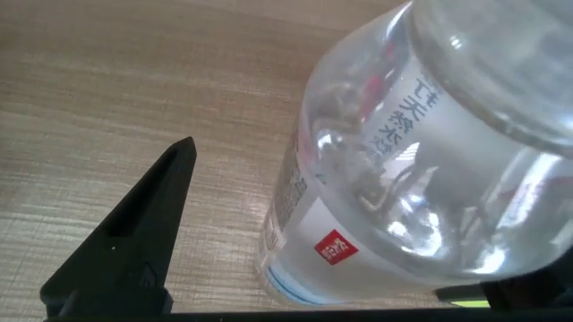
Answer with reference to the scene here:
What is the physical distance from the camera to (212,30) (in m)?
0.267

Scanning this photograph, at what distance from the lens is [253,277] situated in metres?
0.184

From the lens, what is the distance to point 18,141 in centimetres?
19.3

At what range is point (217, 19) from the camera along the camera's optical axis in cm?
27.3

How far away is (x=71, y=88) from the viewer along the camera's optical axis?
218 mm

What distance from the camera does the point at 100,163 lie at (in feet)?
0.652

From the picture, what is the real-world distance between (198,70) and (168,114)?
50 millimetres

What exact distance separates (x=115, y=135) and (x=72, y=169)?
35mm

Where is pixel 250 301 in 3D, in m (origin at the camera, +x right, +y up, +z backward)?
(-0.021, -0.088, -0.177)

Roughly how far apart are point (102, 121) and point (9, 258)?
10.0 centimetres

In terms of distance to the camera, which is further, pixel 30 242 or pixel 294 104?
pixel 294 104

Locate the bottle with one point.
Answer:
(403, 161)

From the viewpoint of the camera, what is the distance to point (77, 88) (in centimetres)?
21.9

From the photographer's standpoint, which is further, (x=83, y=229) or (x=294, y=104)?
(x=294, y=104)

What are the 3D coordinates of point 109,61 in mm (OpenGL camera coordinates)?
(-143, 80, -235)

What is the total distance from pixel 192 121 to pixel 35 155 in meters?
0.104

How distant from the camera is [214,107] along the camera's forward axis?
0.234 m
